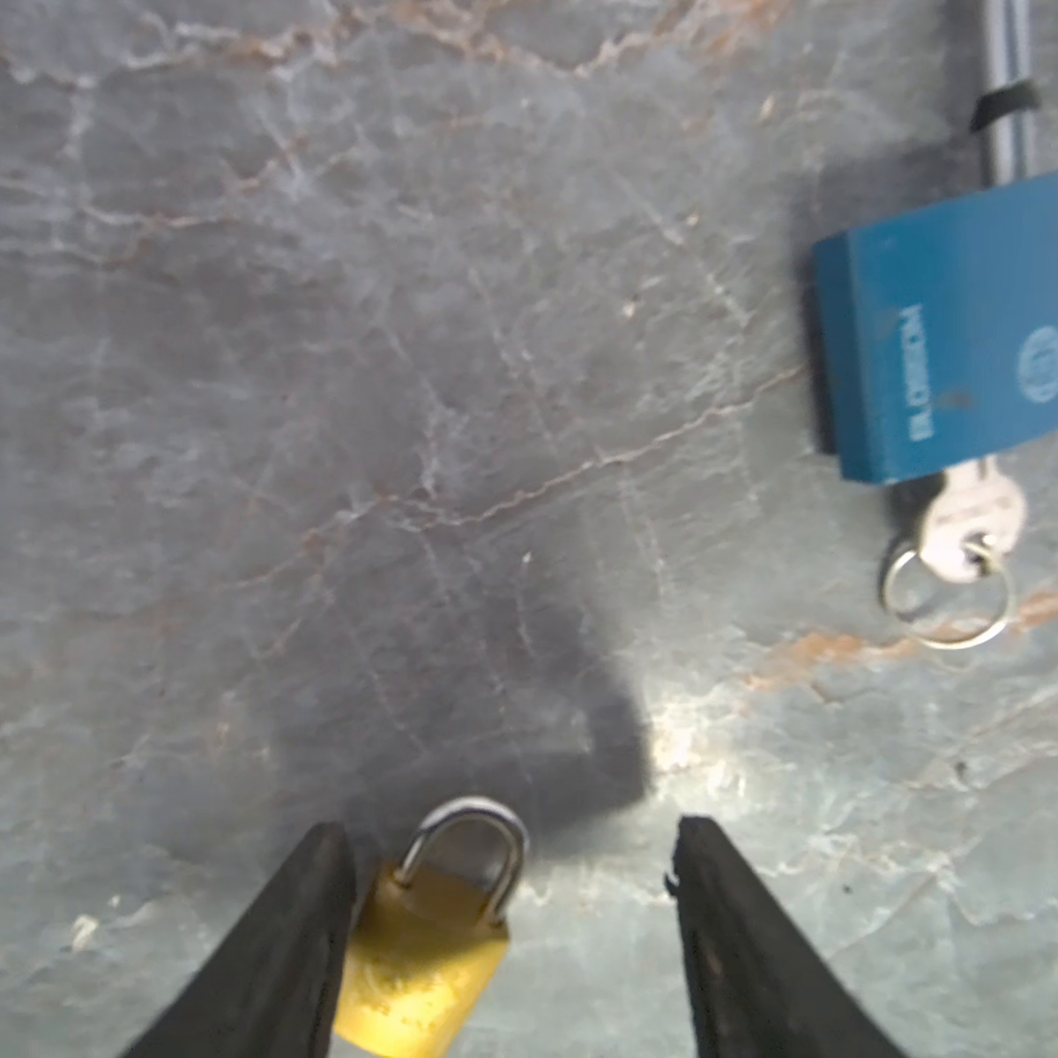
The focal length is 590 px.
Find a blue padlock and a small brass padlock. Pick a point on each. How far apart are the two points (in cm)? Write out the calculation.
Blue padlock: pixel (947, 329), depth ≈ 8.3 cm
Small brass padlock: pixel (424, 953), depth ≈ 9.2 cm
Gap across the image ≈ 11.5 cm
Depth gap = 9.2 − 8.3 = 0.9 cm
Total distance = √(gap across the image² + depth gap²) = √(11.5² + 0.9²) = 11.5 cm
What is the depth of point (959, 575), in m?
0.099
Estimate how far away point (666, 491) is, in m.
0.098
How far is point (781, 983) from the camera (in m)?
0.063
